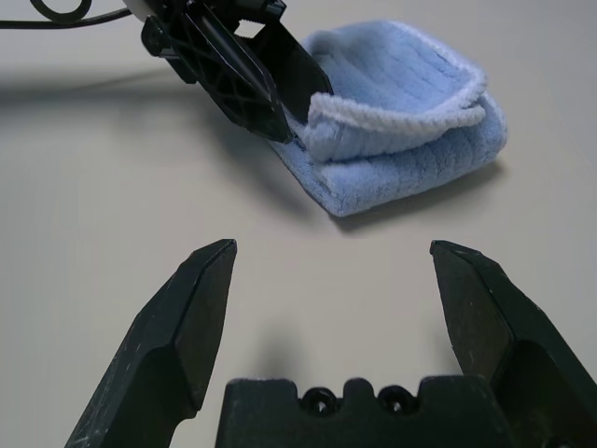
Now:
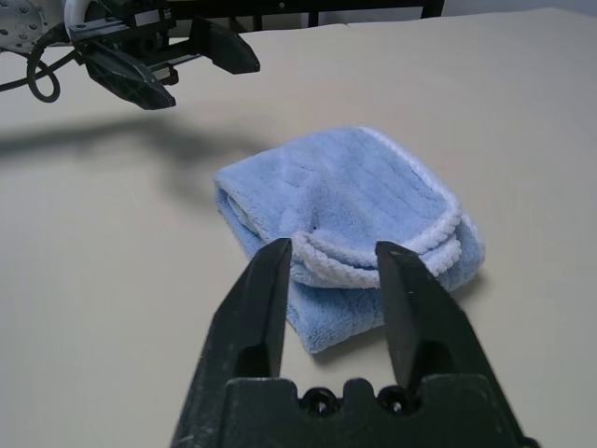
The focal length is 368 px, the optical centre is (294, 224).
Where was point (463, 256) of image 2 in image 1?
[487, 135]
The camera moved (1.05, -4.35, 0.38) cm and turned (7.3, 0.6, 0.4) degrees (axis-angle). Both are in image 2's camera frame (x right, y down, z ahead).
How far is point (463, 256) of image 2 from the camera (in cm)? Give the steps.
Match in image 1: (487, 135)
Lens distortion: small
With the camera's turn undone = (487, 135) rotated by (-7.3, -0.6, -0.4) degrees = (477, 182)
Disparity in y = 182 - 256 = -74 px
Pixels from centre = 182 - 224 = -42 px
Depth = (focal length * move down - pixels from centre * move ahead) / disparity = (368 * (-4.35) - (-42) * 0.38) / (-74) = (-1600.8 - (-15.96)) / (-74) = -1584.84 / (-74) = 21.4 cm
